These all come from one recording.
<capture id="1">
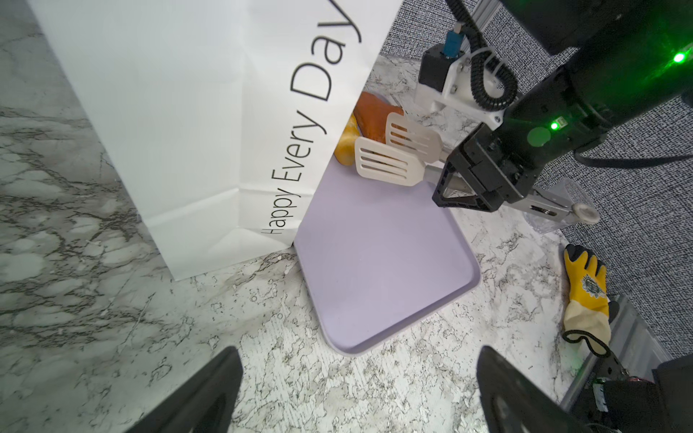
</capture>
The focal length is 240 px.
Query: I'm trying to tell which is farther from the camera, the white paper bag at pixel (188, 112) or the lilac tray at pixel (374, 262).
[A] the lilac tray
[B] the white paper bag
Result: A
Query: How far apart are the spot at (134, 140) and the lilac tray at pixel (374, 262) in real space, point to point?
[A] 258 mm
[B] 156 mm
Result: A
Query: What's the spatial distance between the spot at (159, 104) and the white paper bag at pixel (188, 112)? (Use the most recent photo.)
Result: 10 mm
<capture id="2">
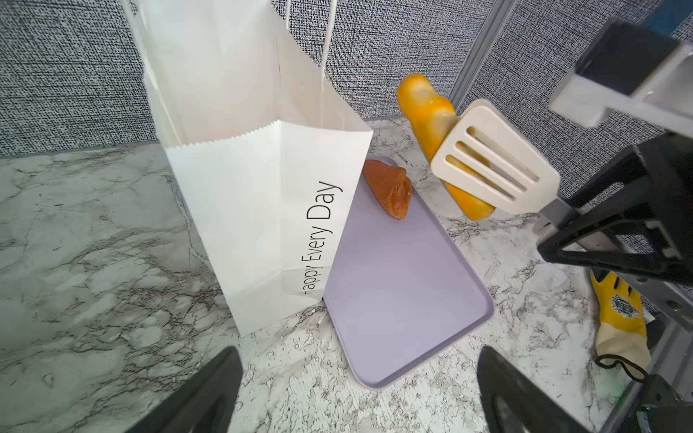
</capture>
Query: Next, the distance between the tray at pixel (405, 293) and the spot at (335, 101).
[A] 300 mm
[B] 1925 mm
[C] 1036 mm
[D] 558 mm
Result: A
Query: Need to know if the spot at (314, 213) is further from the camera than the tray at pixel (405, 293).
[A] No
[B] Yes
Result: A
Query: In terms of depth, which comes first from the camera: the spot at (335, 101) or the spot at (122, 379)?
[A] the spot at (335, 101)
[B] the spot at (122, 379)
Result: A
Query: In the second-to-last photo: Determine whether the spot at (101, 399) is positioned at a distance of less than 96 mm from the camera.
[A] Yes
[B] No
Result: B
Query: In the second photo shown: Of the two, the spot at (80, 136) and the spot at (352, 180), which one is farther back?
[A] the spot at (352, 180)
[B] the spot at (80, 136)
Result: B
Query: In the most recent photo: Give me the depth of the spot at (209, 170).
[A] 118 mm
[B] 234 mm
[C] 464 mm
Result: A
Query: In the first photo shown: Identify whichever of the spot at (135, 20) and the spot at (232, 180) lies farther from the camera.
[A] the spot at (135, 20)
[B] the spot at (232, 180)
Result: B
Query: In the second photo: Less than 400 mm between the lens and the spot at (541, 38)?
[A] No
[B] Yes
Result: A
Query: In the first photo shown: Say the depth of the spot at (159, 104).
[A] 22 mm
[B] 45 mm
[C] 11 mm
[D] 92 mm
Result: D
